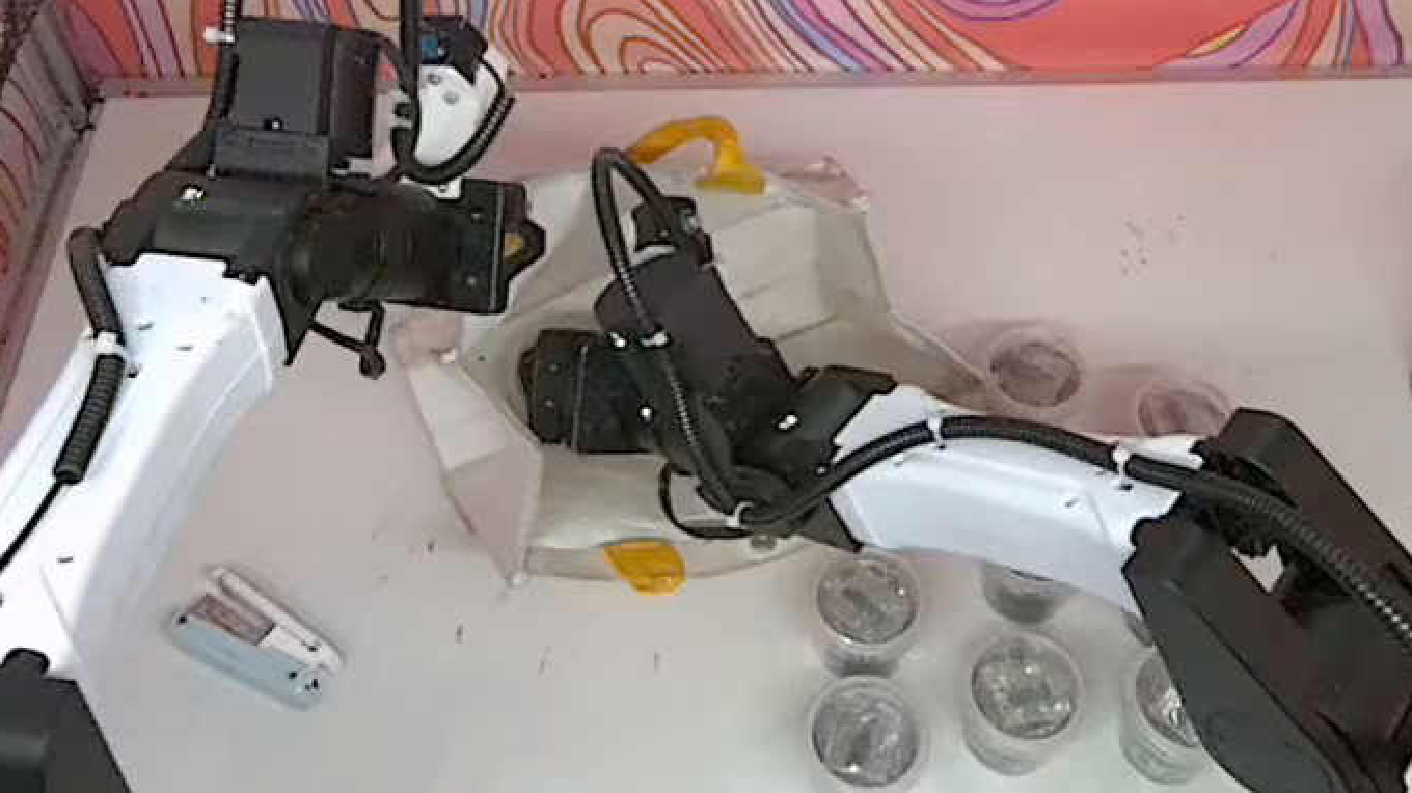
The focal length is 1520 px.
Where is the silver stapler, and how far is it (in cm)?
(241, 636), 90.5 cm
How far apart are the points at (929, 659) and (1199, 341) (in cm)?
31.4
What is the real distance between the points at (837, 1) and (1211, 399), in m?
0.439
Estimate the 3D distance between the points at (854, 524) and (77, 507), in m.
0.342
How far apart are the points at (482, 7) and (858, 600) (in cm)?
57.3
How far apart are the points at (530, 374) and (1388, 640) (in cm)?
49.6
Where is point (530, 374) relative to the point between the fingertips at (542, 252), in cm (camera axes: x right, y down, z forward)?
-0.8, 6.9, 1.1
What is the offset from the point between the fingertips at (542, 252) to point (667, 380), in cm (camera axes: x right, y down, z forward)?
7.4, 6.1, -11.3
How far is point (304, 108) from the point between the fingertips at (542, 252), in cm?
22.3
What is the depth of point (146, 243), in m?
0.581
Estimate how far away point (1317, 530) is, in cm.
56.7
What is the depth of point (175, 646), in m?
0.911
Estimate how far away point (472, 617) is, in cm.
93.8
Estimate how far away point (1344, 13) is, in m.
1.227
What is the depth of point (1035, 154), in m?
1.231
